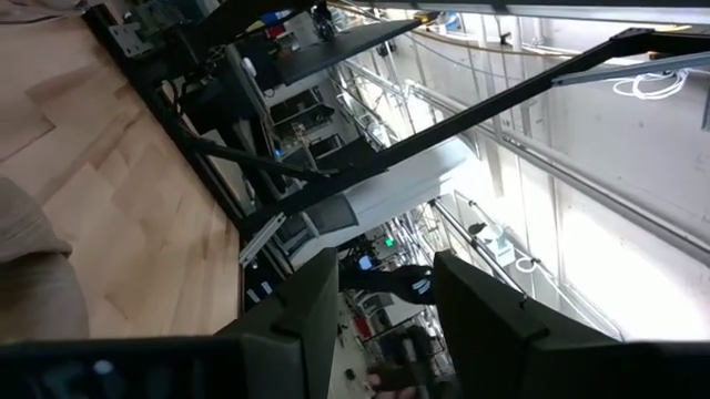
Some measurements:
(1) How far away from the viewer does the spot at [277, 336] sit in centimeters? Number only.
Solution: 5.8
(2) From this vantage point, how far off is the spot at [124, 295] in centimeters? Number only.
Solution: 44.1
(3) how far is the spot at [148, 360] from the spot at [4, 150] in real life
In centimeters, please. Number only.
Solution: 48.6
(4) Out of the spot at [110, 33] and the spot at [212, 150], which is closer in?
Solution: spot at [110, 33]
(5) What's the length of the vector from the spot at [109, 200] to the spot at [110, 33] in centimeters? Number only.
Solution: 45.1
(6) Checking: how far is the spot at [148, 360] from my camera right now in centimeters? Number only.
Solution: 3.5
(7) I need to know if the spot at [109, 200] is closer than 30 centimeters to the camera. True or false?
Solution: false
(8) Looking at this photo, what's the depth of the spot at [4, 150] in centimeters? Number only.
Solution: 37.0
